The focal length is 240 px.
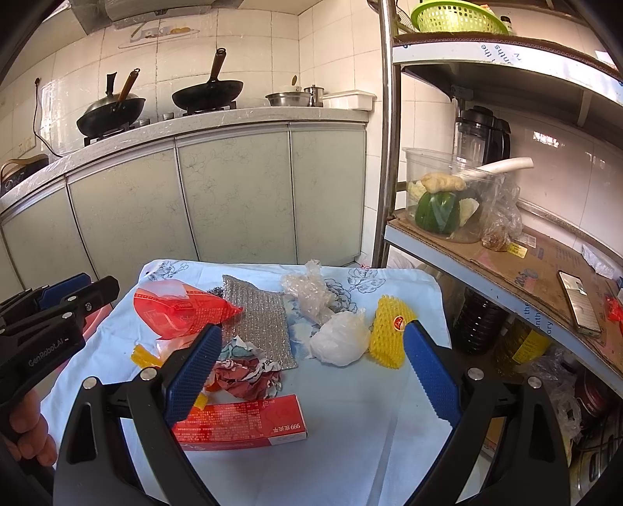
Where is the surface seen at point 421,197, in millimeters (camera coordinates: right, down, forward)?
(219, -121, 434)

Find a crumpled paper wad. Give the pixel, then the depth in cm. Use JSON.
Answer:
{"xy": [249, 375], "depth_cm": 17.5}

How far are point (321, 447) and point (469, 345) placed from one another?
0.639m

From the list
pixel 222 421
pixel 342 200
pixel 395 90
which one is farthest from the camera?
pixel 342 200

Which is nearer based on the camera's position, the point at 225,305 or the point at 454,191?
the point at 225,305

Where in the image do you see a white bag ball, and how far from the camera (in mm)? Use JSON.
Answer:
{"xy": [343, 336], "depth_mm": 227}

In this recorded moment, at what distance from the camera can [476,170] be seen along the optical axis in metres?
0.351

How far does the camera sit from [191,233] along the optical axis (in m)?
0.728

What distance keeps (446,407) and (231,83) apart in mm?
1031

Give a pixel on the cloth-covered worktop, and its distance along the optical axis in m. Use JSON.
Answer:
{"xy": [350, 447], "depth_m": 0.162}

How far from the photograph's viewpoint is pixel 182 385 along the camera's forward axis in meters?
0.069

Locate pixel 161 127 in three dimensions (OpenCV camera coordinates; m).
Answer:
(-0.433, -0.374, 0.517)

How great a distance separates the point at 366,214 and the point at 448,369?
1.098 metres

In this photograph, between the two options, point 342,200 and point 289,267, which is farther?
point 342,200

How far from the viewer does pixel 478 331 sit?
557 millimetres

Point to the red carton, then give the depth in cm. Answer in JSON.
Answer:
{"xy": [241, 426], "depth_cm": 16.2}

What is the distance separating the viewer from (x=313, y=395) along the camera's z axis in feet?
0.703

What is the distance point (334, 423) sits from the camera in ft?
0.609

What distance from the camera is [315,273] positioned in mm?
316

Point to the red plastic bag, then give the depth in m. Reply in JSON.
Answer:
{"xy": [175, 313], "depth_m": 0.188}

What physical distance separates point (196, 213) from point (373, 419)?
2.431 feet

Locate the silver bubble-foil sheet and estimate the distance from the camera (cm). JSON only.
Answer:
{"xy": [258, 323], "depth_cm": 27.5}

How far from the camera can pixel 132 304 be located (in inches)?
12.38
